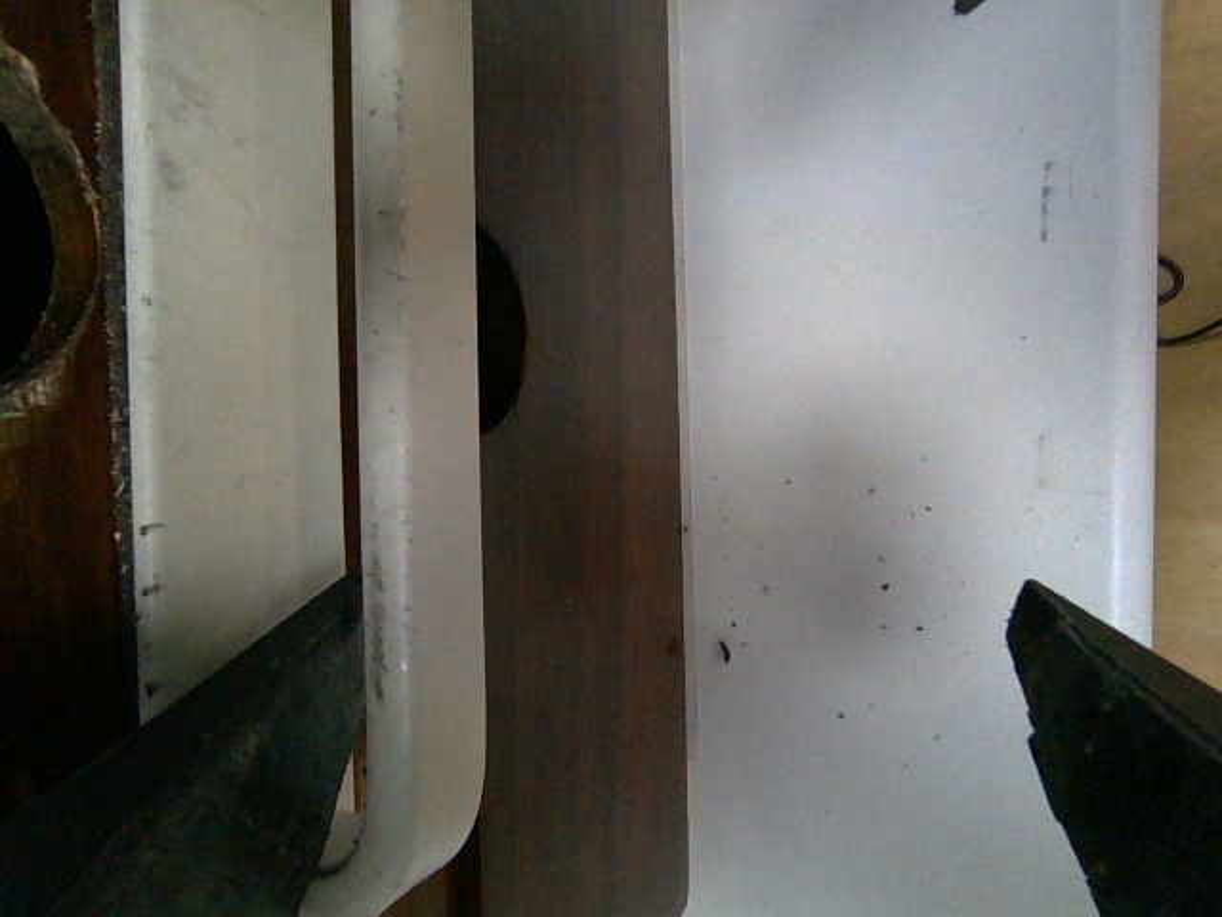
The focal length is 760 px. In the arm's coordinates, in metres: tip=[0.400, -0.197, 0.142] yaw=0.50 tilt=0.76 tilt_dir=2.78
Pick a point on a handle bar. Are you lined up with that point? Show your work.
Handle bar: at (411, 383)
Spot straight below the gripper: (881, 560)
Gap right in the picture ≈ -0.013 m
Gap up in the picture ≈ 0.029 m
Picture right, in the arm's axes = (cos(yaw), sin(yaw)) = (cos(0.50), sin(0.50)) = (0.878, 0.479)
Picture up, in the arm's axes = (-sin(yaw), cos(yaw)) = (-0.479, 0.878)
Move = gap right · picture right + gap up · picture up = -0.013 · (0.878, 0.479) + 0.029 · (-0.479, 0.878) = (-0.025, 0.019) m
Target = tip + move = (0.400, -0.197) + (-0.025, 0.019) = (0.375, -0.178) m
Distance to move = √((-0.025)² + 0.019²) = 0.031 m
Lined up (within 0.02 m)? 0.031 ≥ 0.02, so no
